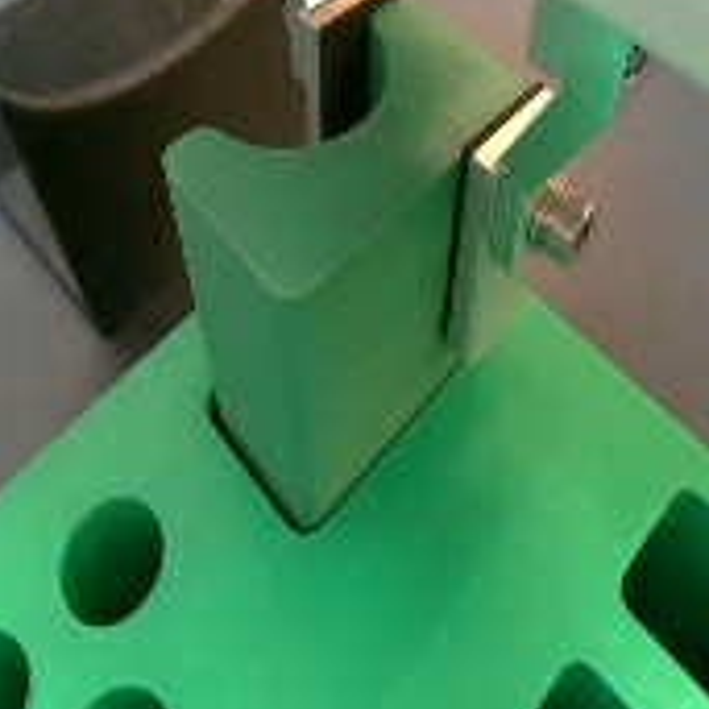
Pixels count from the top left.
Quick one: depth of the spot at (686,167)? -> 25.2 centimeters
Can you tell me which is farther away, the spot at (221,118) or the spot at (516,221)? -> the spot at (221,118)
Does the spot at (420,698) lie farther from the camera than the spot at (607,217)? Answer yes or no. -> no
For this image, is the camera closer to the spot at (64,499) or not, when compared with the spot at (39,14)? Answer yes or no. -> yes
